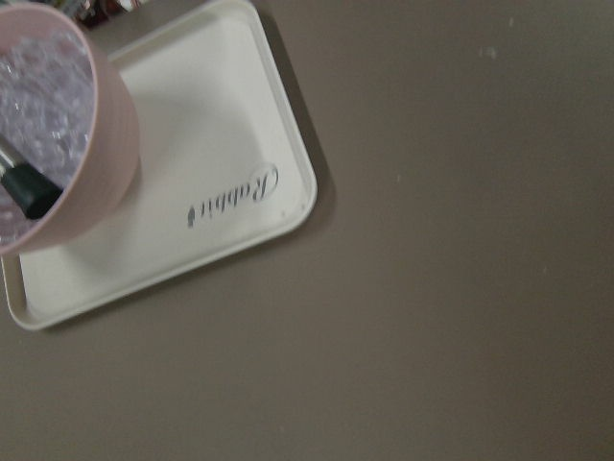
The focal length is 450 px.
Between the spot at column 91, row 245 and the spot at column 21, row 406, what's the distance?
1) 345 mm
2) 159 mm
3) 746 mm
2) 159 mm
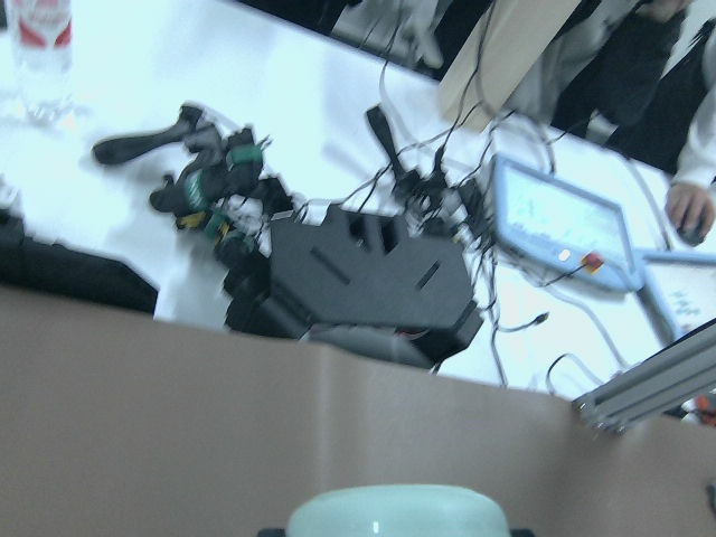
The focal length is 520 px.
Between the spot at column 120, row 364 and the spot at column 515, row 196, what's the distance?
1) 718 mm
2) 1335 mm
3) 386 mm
1) 718 mm
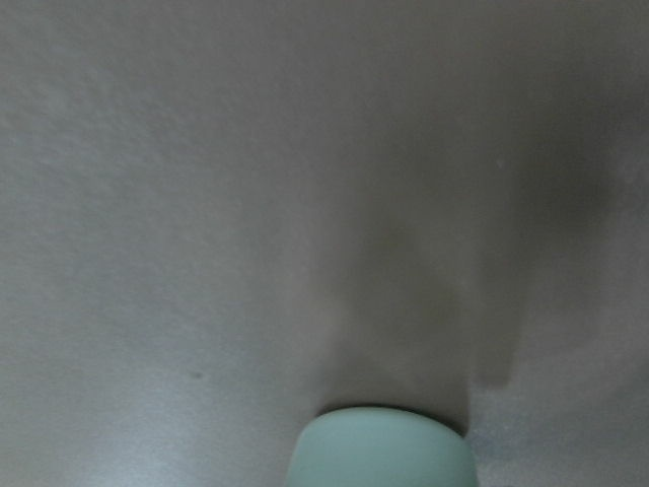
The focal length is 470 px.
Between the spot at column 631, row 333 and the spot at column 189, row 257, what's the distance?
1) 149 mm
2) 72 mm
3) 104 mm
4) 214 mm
3) 104 mm
